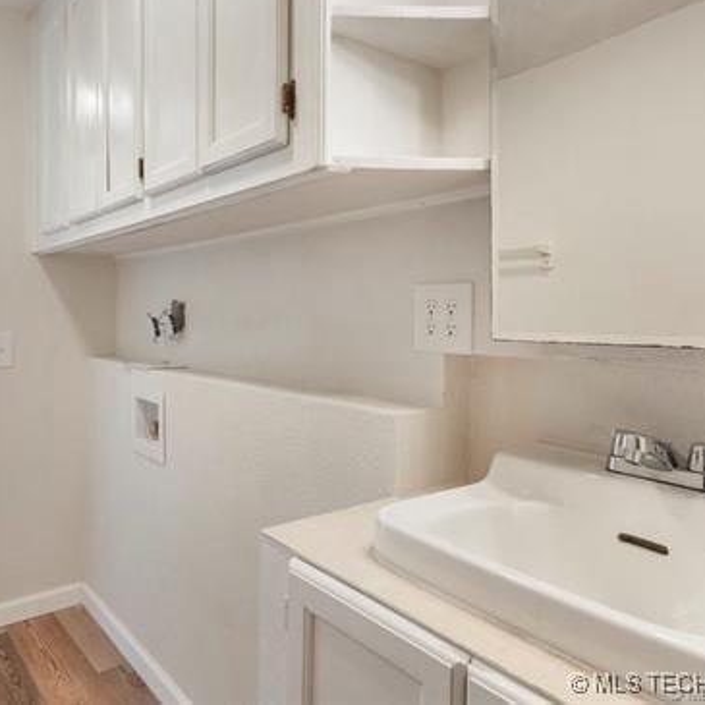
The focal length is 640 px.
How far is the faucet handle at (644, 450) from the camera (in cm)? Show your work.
Opposite edges: (611, 443), (676, 457)
True size ≈ 9.3 cm
Size in the image = sqrt((676 - 611)^2 + (457 - 443)^2) = 66 px
Distance from the camera = focal length * true size / size in the image = 640 * 9.3 / 66 = 90.2 cm
